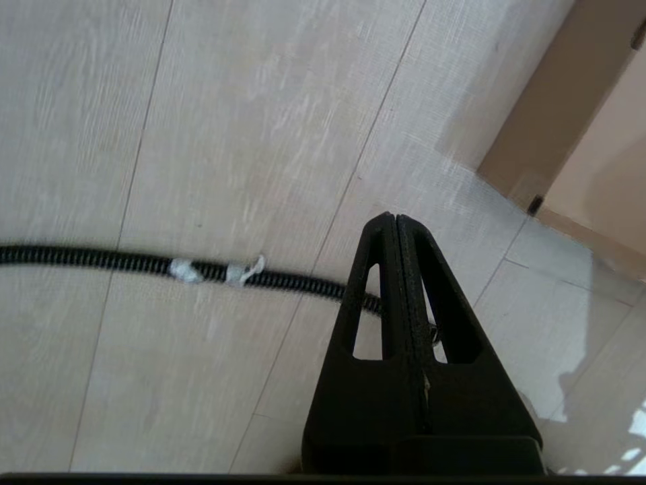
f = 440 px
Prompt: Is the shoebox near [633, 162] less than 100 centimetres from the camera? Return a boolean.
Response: true

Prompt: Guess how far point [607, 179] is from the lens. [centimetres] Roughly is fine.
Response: 45 centimetres from the camera.

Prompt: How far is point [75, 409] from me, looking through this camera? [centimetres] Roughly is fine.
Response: It's 57 centimetres away.

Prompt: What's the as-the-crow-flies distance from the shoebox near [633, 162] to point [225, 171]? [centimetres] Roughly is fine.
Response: Looks like 43 centimetres.

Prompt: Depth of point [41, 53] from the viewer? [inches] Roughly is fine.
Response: Depth: 16 inches.

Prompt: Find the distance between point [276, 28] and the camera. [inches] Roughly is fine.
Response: Roughly 16 inches from the viewpoint.

